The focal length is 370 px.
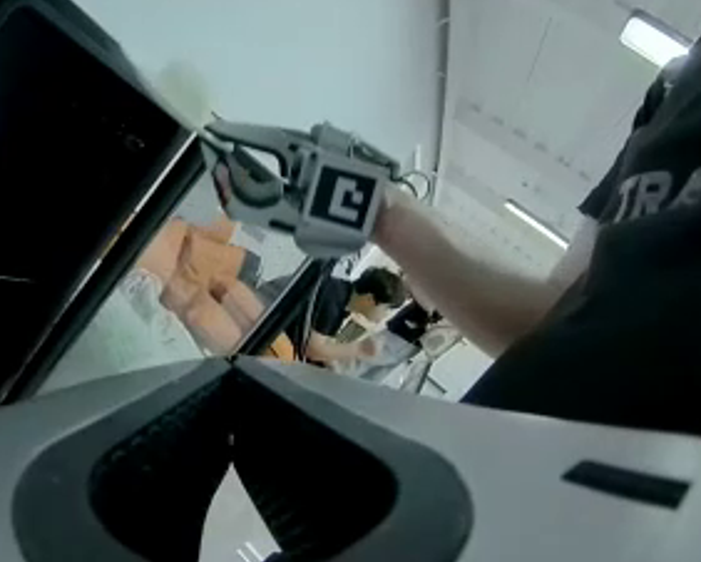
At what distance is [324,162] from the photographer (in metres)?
0.270

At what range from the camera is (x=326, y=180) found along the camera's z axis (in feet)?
0.895

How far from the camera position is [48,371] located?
51.3cm

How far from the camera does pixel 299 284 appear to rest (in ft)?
2.280

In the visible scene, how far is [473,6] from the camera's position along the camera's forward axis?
2106mm

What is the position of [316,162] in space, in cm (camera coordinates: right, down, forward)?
(-2.2, -8.6, 27.0)

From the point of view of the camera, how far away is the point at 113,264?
0.493 m

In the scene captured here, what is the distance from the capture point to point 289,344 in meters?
1.628

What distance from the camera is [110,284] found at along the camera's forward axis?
19.89 inches

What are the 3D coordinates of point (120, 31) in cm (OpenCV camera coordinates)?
(-51.2, -57.2, 62.2)

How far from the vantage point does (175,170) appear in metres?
0.481

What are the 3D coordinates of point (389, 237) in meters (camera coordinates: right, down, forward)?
(0.034, -0.037, 0.341)
